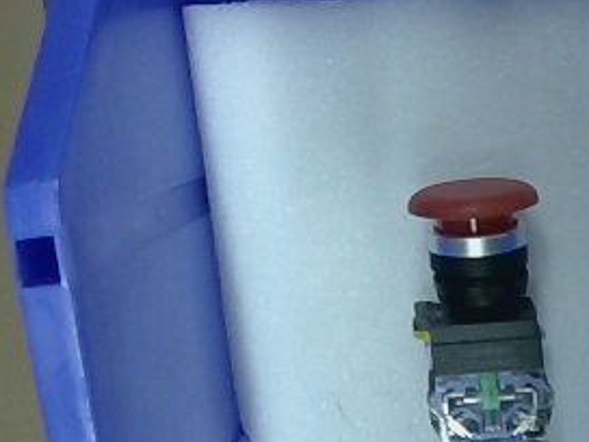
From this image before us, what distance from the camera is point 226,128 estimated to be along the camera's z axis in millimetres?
318

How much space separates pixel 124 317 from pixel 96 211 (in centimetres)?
2.8

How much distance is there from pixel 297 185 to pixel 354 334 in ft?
0.168

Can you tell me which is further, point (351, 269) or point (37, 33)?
point (37, 33)

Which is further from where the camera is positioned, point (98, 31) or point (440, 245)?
point (440, 245)

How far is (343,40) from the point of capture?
0.310 m

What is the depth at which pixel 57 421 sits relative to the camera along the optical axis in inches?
8.87

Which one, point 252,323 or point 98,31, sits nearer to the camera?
point 98,31

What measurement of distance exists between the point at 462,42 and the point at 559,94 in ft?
0.112

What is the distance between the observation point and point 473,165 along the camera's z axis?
0.310 meters

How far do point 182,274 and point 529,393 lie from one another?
106 millimetres

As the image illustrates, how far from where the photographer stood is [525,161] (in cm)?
30.7

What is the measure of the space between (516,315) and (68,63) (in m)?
0.139

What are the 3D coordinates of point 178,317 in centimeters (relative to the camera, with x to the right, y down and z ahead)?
(-3.2, 2.7, 28.7)

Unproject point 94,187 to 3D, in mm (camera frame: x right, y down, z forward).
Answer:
(-45, -8, 239)

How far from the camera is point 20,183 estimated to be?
8.61 inches

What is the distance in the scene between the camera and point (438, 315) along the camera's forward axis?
0.297 meters

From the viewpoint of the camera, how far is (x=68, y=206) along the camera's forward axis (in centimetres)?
22.3

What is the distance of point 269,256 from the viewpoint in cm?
32.3

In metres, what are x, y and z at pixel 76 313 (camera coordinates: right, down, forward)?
(-0.046, 0.020, 0.223)

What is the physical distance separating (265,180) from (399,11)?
0.220ft

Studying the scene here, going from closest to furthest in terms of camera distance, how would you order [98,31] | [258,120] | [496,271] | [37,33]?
1. [98,31]
2. [496,271]
3. [258,120]
4. [37,33]

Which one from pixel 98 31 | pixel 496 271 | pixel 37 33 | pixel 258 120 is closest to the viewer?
pixel 98 31
